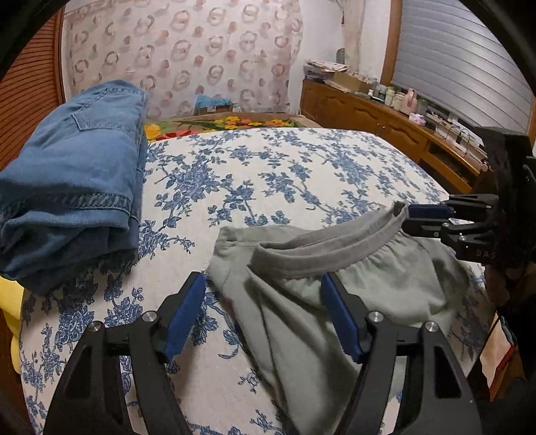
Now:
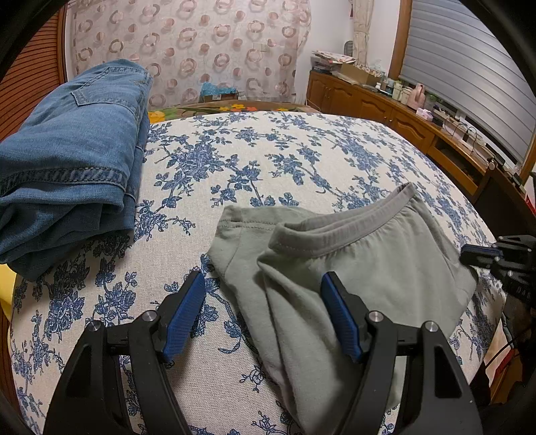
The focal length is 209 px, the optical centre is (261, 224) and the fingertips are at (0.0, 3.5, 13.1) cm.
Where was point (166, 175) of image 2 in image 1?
[166, 196]
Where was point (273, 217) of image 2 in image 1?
[265, 236]
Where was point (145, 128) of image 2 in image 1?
[144, 148]
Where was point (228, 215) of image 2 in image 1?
[224, 235]
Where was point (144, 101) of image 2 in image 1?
[142, 124]
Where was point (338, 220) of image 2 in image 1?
[325, 236]
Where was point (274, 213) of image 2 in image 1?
[266, 232]
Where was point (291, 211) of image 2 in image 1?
[282, 230]
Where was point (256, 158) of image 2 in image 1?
[249, 177]
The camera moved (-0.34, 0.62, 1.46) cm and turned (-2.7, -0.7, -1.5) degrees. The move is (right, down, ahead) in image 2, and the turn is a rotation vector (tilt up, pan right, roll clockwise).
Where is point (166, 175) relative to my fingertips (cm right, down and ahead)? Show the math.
In image 1: (166, 196)
Lens distortion: small
With the camera's turn undone = (166, 196) rotated by (2.7, 0.7, 1.5) degrees = (169, 184)
Parallax in y = 184 - 175 = 9 px, too small to triangulate
Depth by eye ≈ 18.5 cm
Right of the camera ≈ -9.3 cm
Down from the camera ≈ -4.9 cm
Offset = (right, down, depth) - fingertips = (-9.3, -4.9, 18.5) - (0.0, 3.5, 13.1) = (-9.3, -8.4, 5.4) cm
Is that point where the fingertips would close? no
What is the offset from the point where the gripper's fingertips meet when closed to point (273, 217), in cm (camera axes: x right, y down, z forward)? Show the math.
In image 1: (265, 236)
Lens distortion: small
With the camera's turn undone = (265, 236) rotated by (2.7, 0.7, 1.5) degrees = (267, 226)
Parallax in y = 226 - 217 = 9 px, too small to triangulate
Depth by eye ≈ 14.7 cm
Right of the camera = (x - centre x) · depth / focal length = (273 - 261) · 14.7 / 209 = 0.8 cm
Down from the camera = (y - centre y) · depth / focal length = (217 - 224) · 14.7 / 209 = -0.5 cm
Offset = (right, down, depth) - fingertips = (0.8, -0.5, 14.7) - (0.0, 3.5, 13.1) = (0.8, -4.0, 1.6) cm
Is that point where the fingertips would close? no
